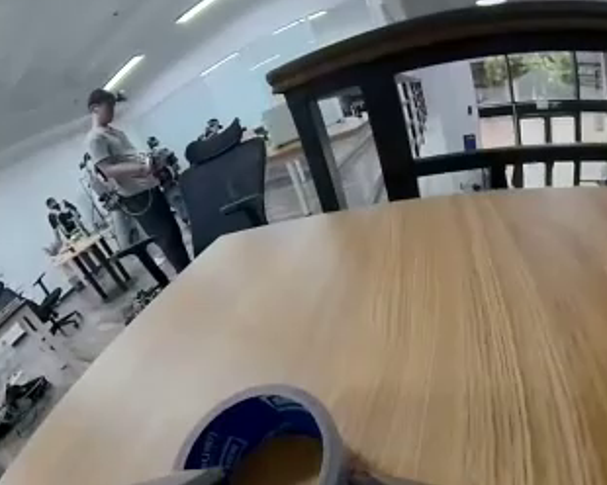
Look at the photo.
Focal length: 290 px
Tell me the distance from the viewpoint to the surface at (498, 313). Report lengths in centimeters.
Answer: ~21.4 cm
Compare the surface at (34, 192) with the tape at (273, 476): which one is closer to the camera?
Answer: the tape at (273, 476)
I'd like to know which is nearer the camera: the surface at (455, 333) or the surface at (296, 92).
Answer: the surface at (455, 333)
